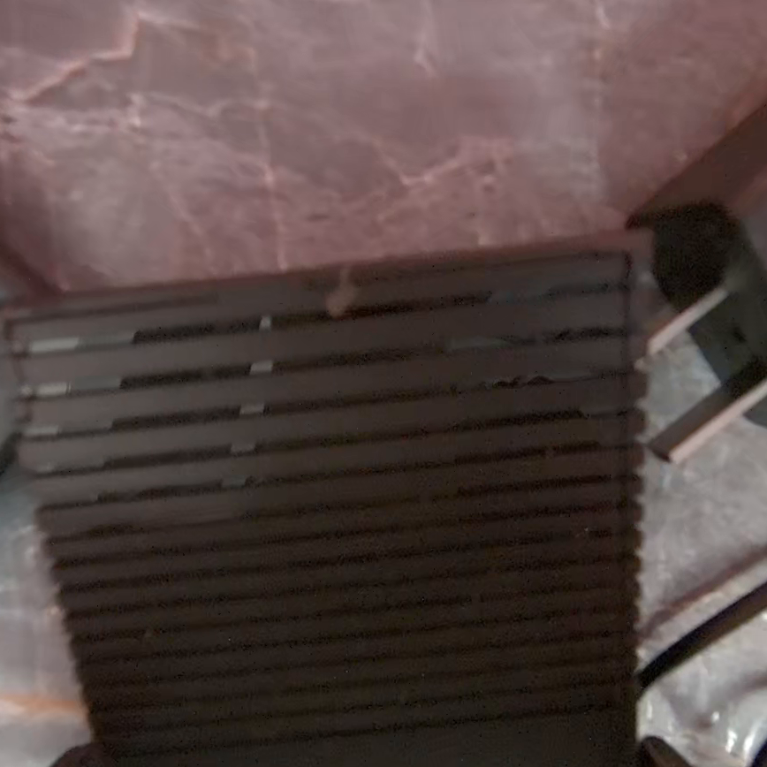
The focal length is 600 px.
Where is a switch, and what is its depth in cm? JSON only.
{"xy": [351, 506], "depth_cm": 6.5}
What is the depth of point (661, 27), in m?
0.079
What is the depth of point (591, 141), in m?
0.082
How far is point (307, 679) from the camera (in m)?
0.069
